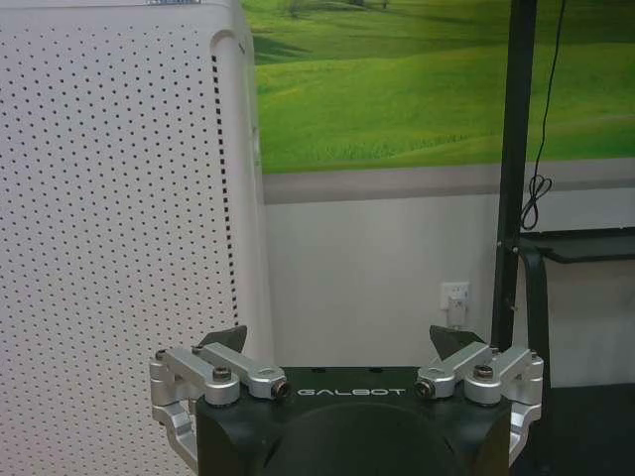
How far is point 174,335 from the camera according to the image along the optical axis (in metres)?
0.467

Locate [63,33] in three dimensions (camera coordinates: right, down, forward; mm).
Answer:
(-272, -231, 380)

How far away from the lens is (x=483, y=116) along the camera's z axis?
82.3cm

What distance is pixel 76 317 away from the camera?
456 millimetres

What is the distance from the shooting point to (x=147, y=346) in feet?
1.539

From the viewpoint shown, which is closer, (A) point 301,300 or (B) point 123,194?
(B) point 123,194

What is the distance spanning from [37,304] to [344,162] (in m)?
0.652

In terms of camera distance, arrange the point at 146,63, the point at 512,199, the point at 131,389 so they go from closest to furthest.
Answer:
the point at 146,63
the point at 131,389
the point at 512,199

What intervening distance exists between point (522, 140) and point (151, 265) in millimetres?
762

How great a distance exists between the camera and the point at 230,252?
1.484ft

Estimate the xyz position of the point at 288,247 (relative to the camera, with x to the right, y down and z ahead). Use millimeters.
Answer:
(-52, 18, 882)

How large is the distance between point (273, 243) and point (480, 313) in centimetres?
58.1

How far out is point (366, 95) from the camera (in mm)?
812

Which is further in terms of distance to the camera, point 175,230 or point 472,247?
point 472,247

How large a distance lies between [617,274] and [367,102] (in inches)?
31.20

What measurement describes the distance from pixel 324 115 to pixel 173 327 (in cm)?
58.8

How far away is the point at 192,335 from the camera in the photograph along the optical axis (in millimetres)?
469

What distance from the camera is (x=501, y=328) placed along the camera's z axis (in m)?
0.811

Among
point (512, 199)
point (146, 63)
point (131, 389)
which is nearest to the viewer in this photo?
point (146, 63)

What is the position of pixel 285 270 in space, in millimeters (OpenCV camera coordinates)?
(-60, 77, 894)

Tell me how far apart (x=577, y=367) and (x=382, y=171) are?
2.553 ft

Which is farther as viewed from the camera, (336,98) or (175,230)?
(336,98)

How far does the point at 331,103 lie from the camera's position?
2.674 ft
